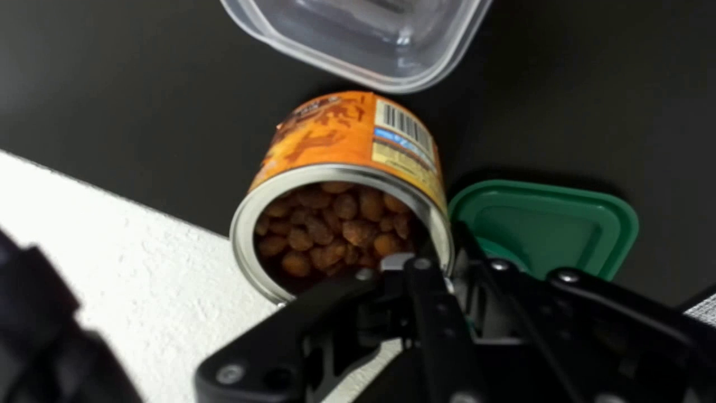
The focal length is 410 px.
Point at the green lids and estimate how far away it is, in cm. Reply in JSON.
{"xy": [545, 224], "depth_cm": 21.1}
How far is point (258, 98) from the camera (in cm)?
20.3
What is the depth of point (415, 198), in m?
0.142
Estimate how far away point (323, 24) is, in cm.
16.3
